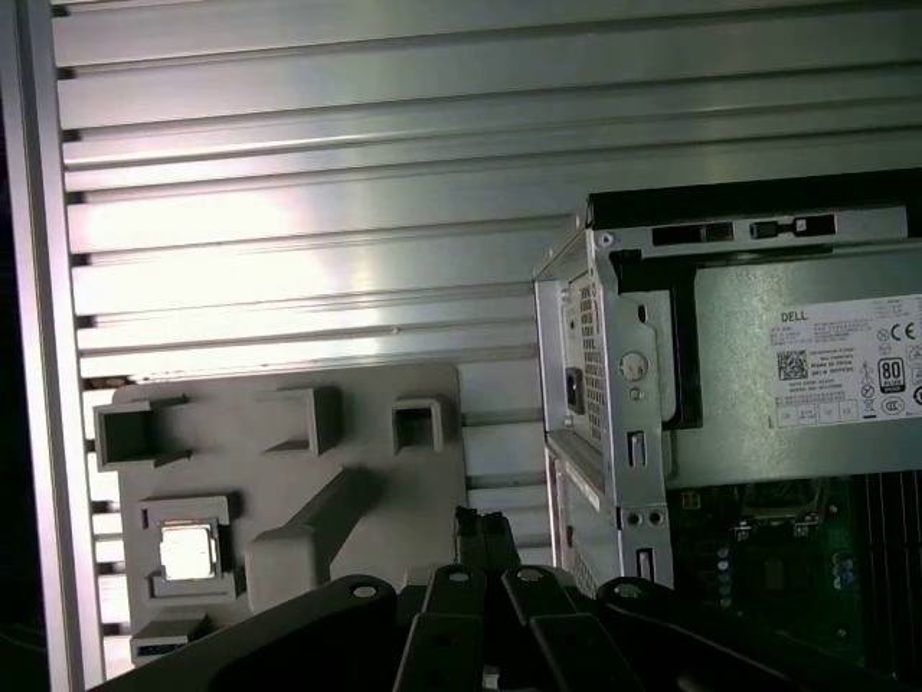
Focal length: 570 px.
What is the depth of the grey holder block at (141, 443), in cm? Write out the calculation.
Real span ~ 3.7 cm
Edges: (138, 401), (144, 468)
Apparent span = sqrt((144 - 138)**2 + (468 - 401)**2) = 67 px
Distance from the camera = focal length * real span / apparent span = 570 * 3.7 / 67 = 31.5 cm
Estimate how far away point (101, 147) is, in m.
0.362
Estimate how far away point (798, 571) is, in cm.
33.7
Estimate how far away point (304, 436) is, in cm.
35.3
